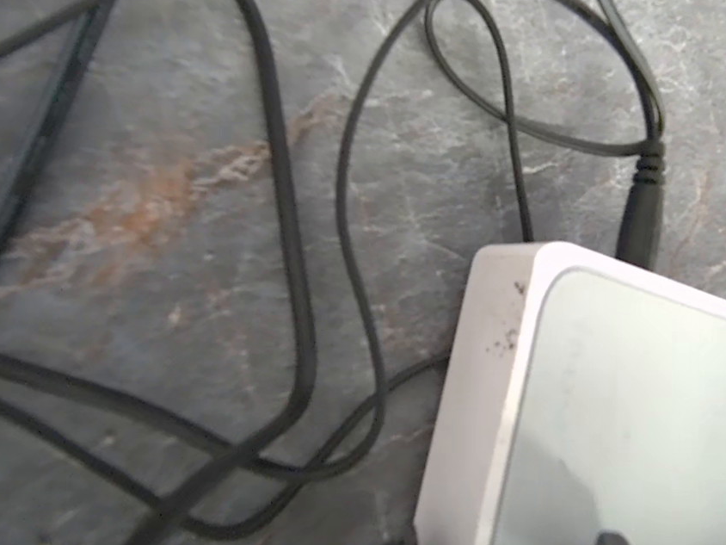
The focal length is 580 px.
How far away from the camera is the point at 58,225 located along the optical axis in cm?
9.5

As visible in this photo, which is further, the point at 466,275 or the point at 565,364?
the point at 466,275

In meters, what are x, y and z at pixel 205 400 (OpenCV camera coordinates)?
(-0.023, 0.019, 0.100)

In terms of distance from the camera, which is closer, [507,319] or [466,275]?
[507,319]

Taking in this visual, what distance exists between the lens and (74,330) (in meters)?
0.10

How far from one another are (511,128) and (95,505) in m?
0.09

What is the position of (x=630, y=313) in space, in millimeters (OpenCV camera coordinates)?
(46, 7, 93)

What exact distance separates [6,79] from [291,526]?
76mm

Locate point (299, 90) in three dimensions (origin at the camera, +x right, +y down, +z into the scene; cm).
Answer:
(-1.0, -3.0, 10.5)

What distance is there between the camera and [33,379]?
0.09 meters

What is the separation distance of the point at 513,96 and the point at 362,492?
0.08m

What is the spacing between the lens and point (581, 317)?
0.09 m

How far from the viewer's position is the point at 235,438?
10.2 centimetres

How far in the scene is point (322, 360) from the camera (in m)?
0.11

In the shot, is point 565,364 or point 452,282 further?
point 452,282

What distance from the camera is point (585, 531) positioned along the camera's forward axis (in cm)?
9.1

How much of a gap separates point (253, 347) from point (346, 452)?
2.4cm

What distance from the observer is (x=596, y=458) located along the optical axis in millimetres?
92

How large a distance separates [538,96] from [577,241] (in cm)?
3.1

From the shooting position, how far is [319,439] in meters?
0.11
